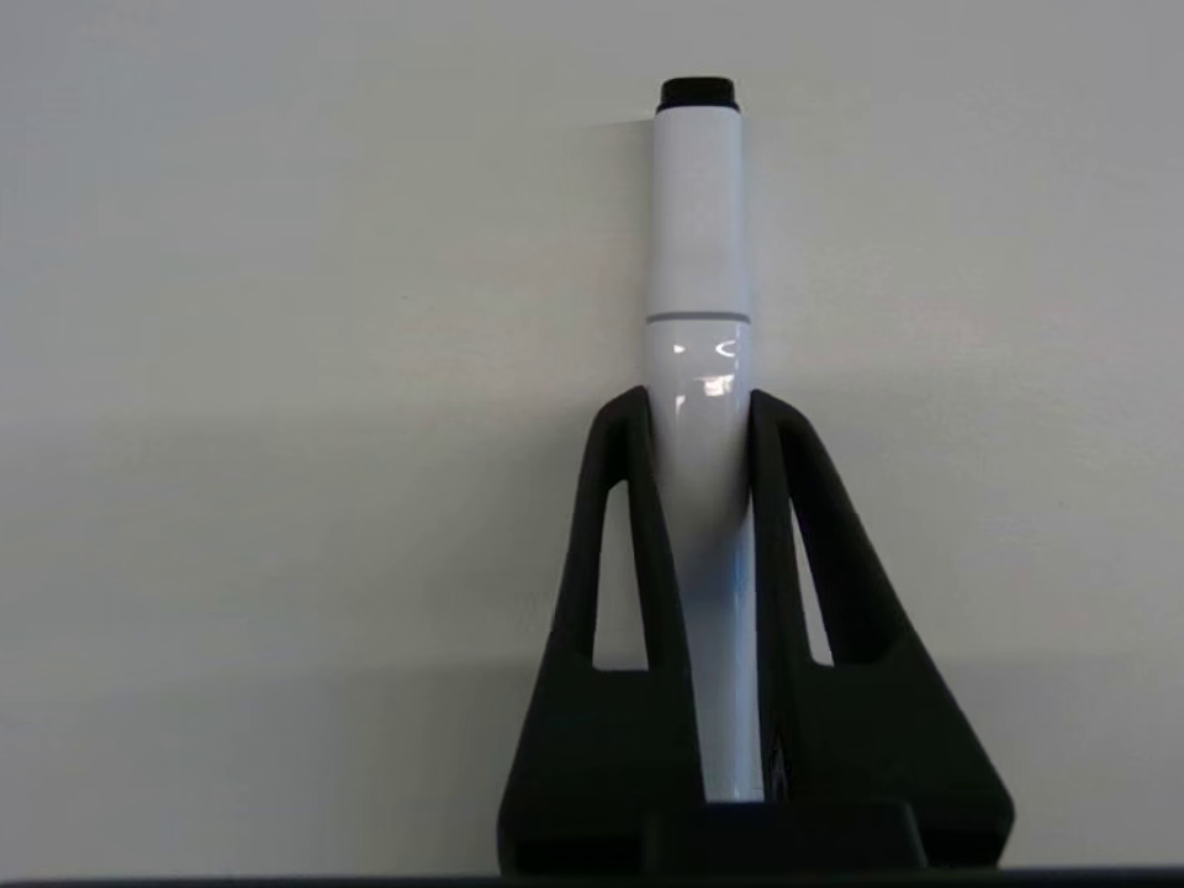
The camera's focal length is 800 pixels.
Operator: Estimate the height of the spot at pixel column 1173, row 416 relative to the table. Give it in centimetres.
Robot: 0.0 centimetres
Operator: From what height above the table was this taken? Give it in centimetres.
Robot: 13.5 centimetres
